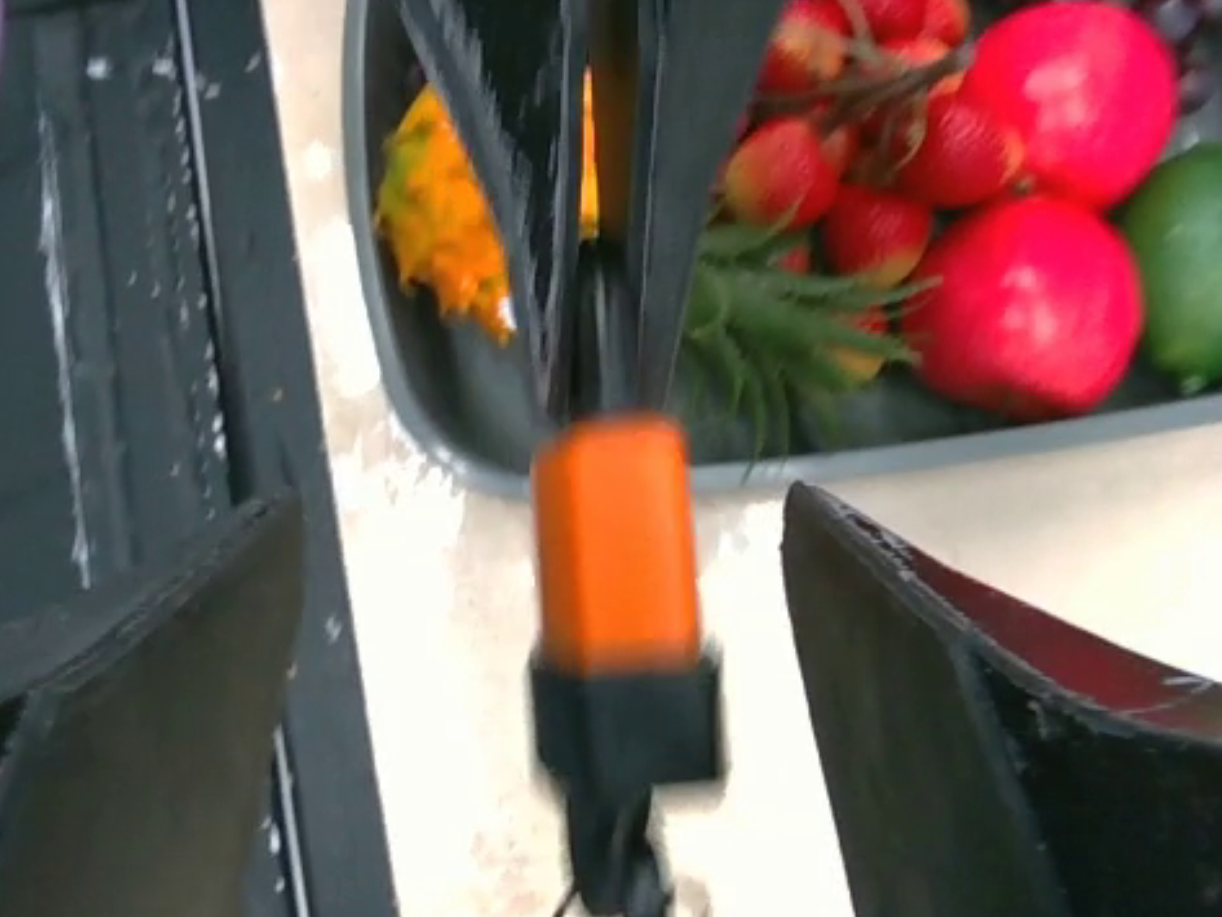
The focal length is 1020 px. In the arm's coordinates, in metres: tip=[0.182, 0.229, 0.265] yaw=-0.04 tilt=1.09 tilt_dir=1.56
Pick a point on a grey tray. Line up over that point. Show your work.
Grey tray: pixel (458, 388)
Where the gripper would land: (540, 507)
Error right in the picture ≈ -0.050 m
Error up in the picture ≈ 0.068 m
Picture right, in the arm's axes = (cos(yaw), sin(yaw)) = (cos(-0.04), sin(-0.04)) = (0.999, -0.040)
Picture up, in the arm's axes = (-sin(yaw), cos(yaw)) = (0.040, 0.999)
Move = error right × picture right + error up × picture up = -0.050 × (0.999, -0.040) + 0.068 × (0.040, 0.999) = (-0.047, 0.070) m
Goal = tip + move = (0.182, 0.229) + (-0.047, 0.070) = (0.135, 0.299) m
Length of the move = √((-0.047)² + 0.070²) = 0.084 m
Lined up before moving (within 0.02 m)? 0.084 ≥ 0.02, so no
